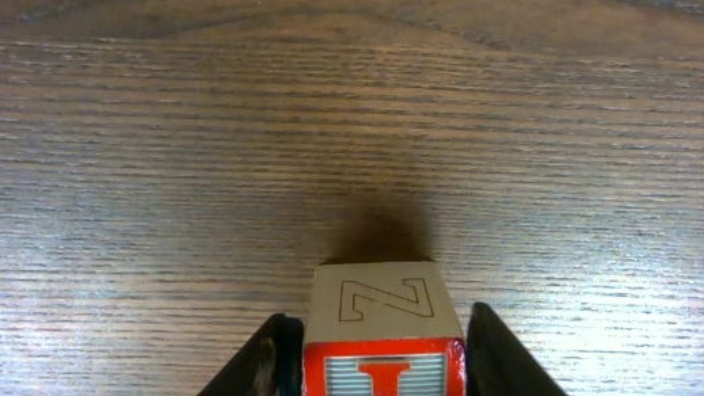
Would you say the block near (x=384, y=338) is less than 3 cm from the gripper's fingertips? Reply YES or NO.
YES

